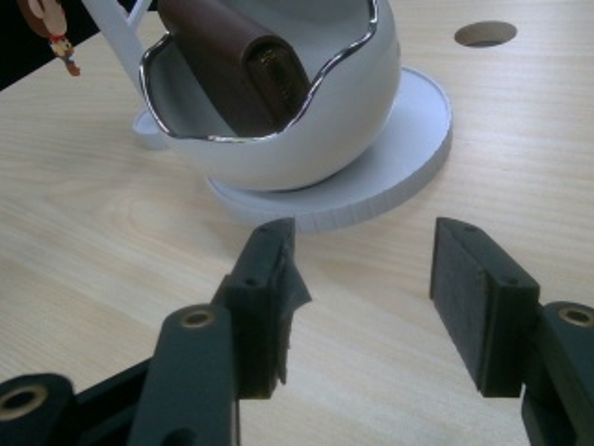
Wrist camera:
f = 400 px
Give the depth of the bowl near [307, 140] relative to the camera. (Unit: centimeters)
It's 17.6 centimeters away.

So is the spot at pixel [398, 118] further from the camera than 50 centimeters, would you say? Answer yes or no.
no

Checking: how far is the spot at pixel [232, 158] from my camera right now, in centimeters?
It's about 18.8 centimeters away.

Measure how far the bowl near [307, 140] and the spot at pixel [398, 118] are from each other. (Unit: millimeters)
They're about 104 millimeters apart.

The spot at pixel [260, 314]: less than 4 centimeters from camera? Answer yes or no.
no

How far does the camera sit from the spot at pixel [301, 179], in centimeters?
I'd say 20.2 centimeters.

